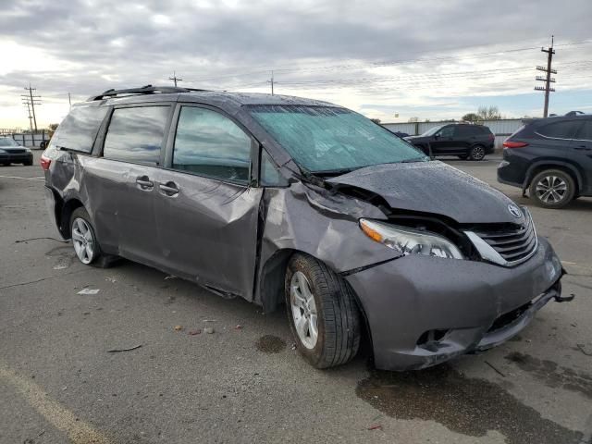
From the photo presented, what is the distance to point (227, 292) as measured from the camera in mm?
3643

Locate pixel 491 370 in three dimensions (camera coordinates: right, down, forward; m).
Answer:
(1.21, 0.92, 3.09)

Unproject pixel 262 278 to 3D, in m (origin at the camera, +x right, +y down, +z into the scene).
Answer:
(-0.22, 0.37, 3.29)

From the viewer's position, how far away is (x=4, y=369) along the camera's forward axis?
127 inches

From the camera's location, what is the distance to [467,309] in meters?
2.63

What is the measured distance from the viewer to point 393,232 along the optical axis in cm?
274

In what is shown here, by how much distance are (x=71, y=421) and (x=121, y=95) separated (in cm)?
334

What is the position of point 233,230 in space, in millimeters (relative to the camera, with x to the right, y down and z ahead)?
(-426, 60, 3410)

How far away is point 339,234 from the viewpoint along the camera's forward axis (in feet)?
9.26

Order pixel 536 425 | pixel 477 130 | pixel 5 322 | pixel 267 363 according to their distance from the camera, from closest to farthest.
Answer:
pixel 536 425
pixel 267 363
pixel 5 322
pixel 477 130

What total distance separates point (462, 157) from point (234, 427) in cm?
2269

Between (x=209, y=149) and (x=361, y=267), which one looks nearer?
(x=361, y=267)

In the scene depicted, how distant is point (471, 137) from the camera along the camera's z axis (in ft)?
74.6

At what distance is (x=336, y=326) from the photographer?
2.86m

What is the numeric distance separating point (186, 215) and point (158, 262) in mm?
689

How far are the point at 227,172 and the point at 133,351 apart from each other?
4.61 feet

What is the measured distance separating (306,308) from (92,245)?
10.2 feet

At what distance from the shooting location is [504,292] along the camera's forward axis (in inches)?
107

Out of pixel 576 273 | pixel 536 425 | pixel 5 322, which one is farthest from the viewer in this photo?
pixel 576 273

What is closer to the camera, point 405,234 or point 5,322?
point 405,234

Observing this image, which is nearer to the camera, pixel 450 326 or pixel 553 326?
pixel 450 326

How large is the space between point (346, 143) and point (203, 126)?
109cm

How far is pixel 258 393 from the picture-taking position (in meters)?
2.90
